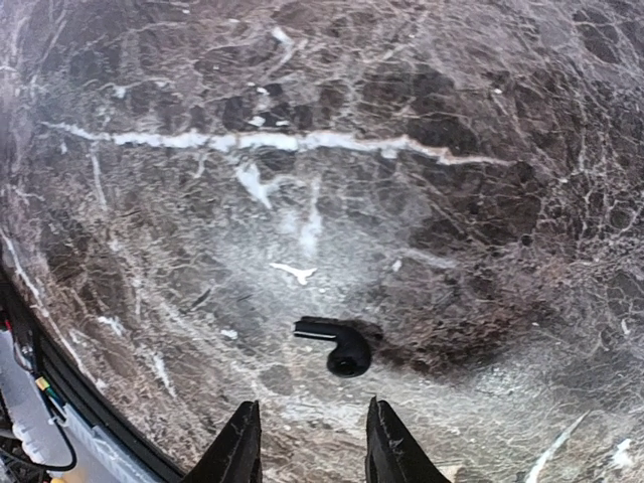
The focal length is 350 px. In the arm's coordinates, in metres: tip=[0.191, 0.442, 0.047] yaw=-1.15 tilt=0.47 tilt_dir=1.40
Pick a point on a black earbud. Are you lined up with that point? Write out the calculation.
Black earbud: pixel (349, 359)
Going straight down, the gripper lands at: (341, 376)
Gap right in the picture ≈ 0.002 m
Gap up in the picture ≈ 0.008 m
Picture right, in the arm's axes = (cos(yaw), sin(yaw)) = (cos(-1.15), sin(-1.15)) = (0.408, -0.913)
Picture up, in the arm's axes = (-sin(yaw), cos(yaw)) = (0.913, 0.408)
Move = gap right × picture right + gap up × picture up = 0.002 × (0.408, -0.913) + 0.008 × (0.913, 0.408) = (0.008, 0.001) m
Goal = tip + move = (0.191, 0.442) + (0.008, 0.001) = (0.199, 0.443) m
Distance to move = √(0.008² + 0.001²) = 0.008 m
Lined up (within 0.02 m)? 0.008 < 0.02, so yes
